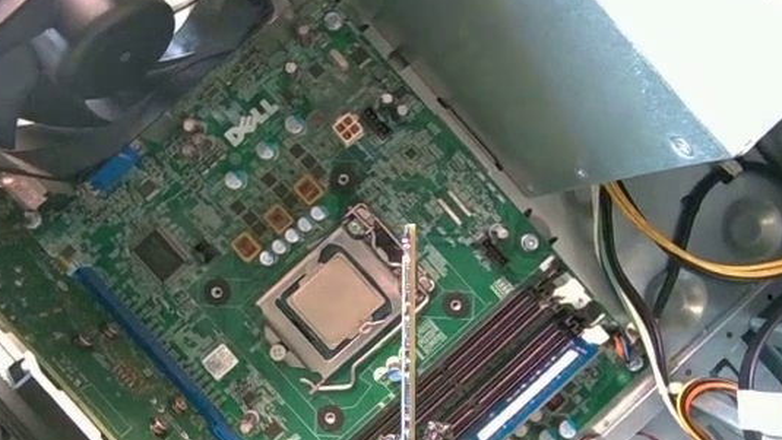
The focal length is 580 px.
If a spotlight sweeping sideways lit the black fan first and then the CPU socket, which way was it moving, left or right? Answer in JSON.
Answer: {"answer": "right"}
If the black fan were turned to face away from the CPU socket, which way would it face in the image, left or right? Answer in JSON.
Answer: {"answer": "left"}
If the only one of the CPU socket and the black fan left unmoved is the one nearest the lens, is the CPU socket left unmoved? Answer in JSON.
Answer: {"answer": "no"}
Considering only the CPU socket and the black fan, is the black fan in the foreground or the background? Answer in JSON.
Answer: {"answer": "the foreground"}
